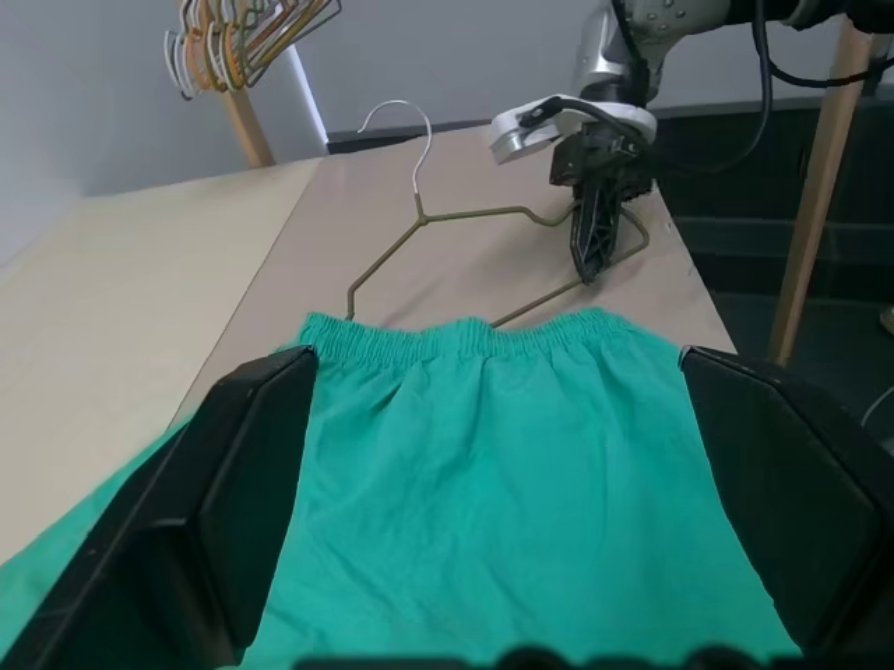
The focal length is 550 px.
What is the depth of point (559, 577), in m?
0.239
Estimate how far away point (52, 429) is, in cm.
40.5
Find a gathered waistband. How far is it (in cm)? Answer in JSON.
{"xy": [337, 338], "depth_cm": 37.1}
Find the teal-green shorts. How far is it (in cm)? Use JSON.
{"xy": [507, 492], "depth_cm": 26.9}
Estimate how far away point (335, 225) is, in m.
0.561
